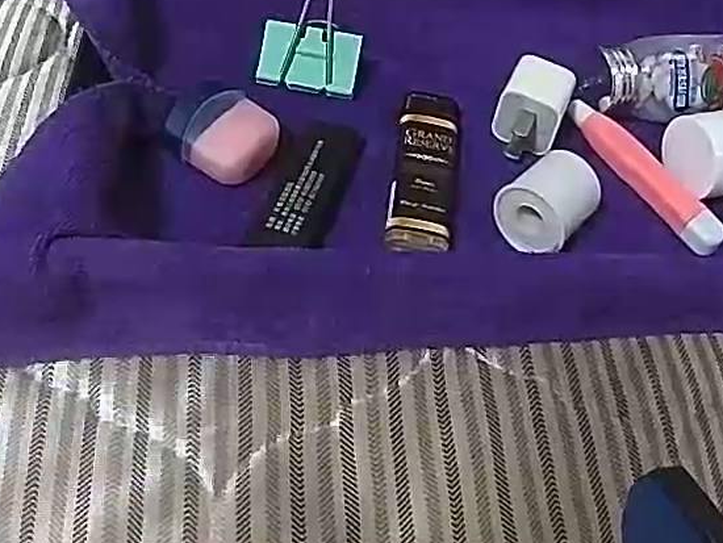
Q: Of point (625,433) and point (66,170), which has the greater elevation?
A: Point (66,170).
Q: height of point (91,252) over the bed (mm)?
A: 38 millimetres.
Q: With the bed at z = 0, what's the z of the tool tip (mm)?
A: 101 millimetres.
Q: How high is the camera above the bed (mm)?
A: 224 millimetres.
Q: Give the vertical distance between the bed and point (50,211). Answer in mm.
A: 42 millimetres.
